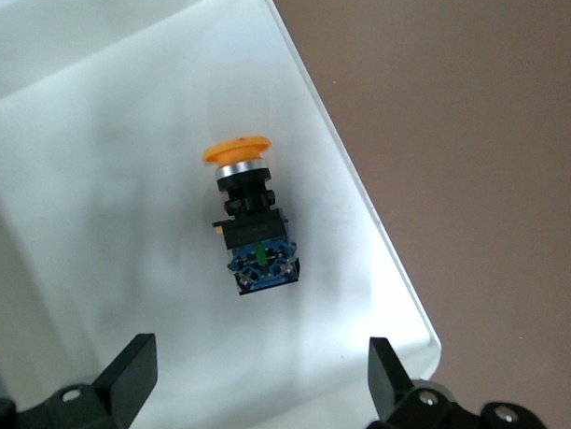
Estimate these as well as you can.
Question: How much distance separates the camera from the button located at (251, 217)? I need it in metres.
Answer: 0.202 metres

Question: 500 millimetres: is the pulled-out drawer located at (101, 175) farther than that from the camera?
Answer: No

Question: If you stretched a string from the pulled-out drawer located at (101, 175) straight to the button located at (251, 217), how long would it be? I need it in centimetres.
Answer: 10.9 centimetres

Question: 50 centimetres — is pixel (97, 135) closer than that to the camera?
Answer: Yes

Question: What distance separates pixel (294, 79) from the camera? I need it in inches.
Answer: 9.0 inches

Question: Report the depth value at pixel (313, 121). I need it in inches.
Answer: 9.0 inches

